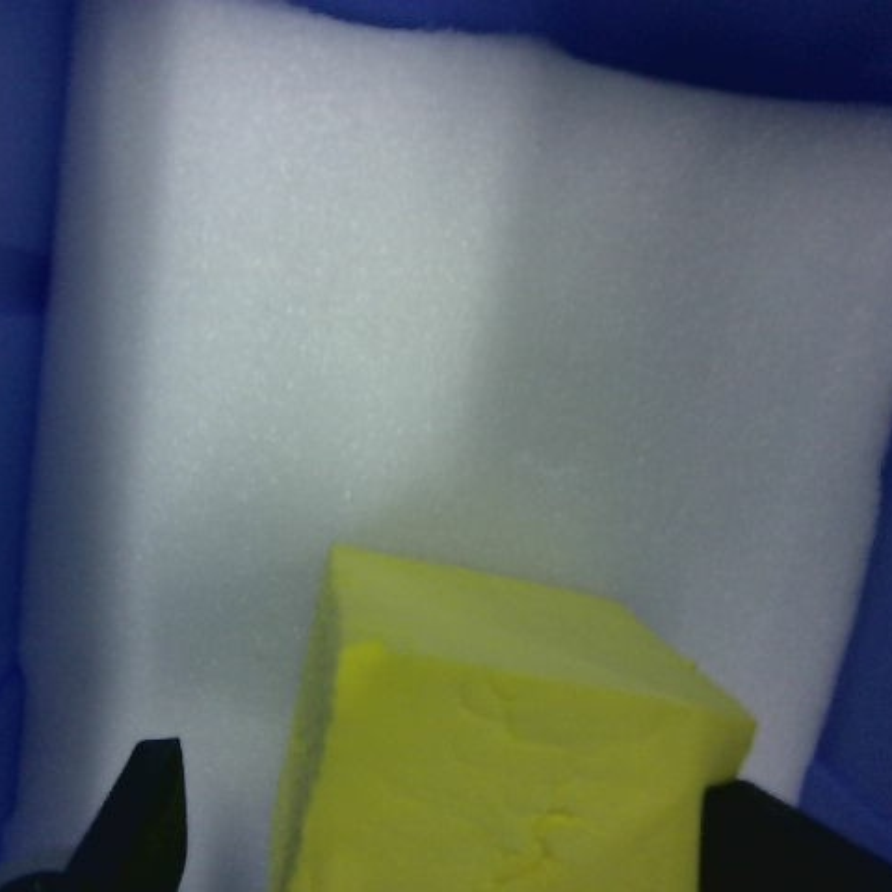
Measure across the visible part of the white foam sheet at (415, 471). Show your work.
Physical size ≈ 16.8 cm
Edges: (41, 422), (870, 532)
Apparent size = √((870 − 41)² + (532 − 422)²) = 836 px
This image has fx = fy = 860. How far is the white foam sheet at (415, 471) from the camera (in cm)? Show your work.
Distance = focal length × physical size / apparent size = 860 × 16.8 / 836 = 17.3 cm
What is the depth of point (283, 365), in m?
0.167
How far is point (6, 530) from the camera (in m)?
0.160
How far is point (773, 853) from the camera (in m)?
0.117
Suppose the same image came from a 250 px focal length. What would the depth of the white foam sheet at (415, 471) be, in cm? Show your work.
Distance = focal length × physical size / apparent size = 250 × 16.8 / 836 = 5.0 cm
